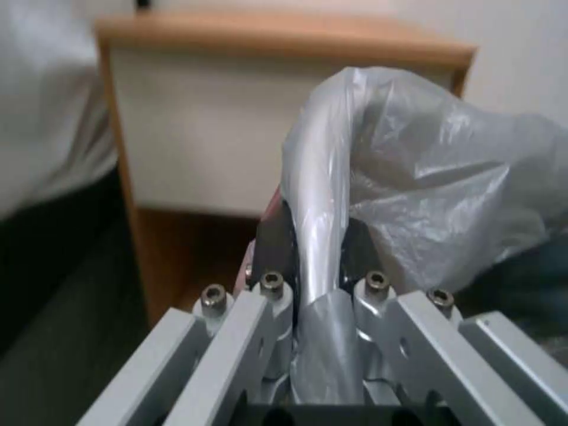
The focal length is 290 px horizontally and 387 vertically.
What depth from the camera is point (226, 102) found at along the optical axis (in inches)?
12.20

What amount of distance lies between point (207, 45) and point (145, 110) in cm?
10.3

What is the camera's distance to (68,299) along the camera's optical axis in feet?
1.21

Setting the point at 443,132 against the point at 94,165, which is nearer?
the point at 443,132

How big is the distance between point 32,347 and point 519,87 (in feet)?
2.82

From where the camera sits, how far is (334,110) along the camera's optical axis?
11.8 centimetres

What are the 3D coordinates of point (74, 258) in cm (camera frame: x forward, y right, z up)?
(37.5, -27.6, -4.5)

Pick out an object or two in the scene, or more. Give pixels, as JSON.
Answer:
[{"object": "trash can", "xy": [317, 196]}]

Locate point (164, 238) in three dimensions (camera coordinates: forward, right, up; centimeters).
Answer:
(47.7, -19.9, -3.3)

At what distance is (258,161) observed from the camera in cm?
33.4

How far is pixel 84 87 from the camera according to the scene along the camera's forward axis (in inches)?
14.15

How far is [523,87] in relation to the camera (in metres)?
0.58

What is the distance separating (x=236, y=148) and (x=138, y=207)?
15.9 centimetres

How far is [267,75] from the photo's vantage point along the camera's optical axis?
29.3cm

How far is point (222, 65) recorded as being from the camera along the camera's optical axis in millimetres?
293

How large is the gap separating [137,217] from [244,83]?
0.21 m

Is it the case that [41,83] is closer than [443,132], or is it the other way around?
[443,132]

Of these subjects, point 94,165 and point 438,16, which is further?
point 438,16
